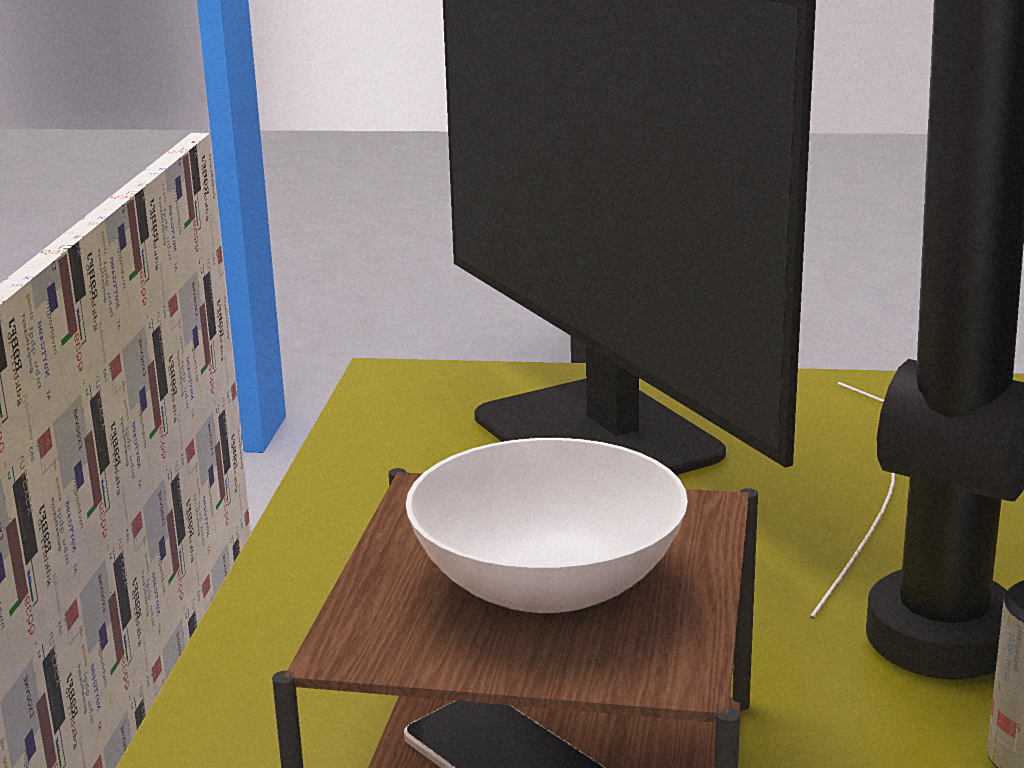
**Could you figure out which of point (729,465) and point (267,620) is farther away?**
point (729,465)

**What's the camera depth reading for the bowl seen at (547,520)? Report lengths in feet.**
3.2

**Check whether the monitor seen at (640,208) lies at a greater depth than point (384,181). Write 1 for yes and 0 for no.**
0

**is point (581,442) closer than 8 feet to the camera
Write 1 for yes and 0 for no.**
1

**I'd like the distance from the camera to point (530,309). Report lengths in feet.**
5.1

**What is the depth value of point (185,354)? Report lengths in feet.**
5.2

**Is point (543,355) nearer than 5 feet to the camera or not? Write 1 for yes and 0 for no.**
0

